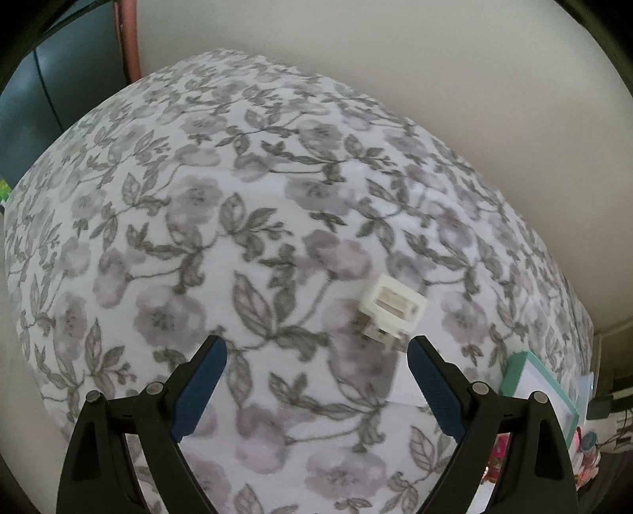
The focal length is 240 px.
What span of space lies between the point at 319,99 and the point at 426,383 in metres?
0.422

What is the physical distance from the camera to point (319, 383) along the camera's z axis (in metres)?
0.182

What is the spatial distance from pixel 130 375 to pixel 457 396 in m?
0.230

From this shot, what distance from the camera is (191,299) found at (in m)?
0.188

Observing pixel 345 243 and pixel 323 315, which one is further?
pixel 345 243

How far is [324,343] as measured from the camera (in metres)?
0.195

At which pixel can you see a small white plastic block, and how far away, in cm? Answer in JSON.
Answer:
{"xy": [390, 307], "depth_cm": 19.3}

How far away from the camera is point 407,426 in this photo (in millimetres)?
177

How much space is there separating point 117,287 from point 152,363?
3.24 inches

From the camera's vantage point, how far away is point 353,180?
269 mm

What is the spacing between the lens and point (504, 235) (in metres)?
0.292

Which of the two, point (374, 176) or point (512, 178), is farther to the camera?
point (512, 178)

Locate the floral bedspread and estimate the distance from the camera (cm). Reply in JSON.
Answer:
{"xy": [237, 221], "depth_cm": 22.2}

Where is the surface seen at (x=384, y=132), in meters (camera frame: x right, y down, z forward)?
(0.107, -0.217, 0.323)

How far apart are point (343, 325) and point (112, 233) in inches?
10.22

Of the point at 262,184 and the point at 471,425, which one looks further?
the point at 262,184

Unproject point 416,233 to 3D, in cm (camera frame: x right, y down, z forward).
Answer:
(11.3, -4.3, 25.3)

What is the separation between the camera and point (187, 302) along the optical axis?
18.6 centimetres

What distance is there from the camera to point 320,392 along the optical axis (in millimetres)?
179
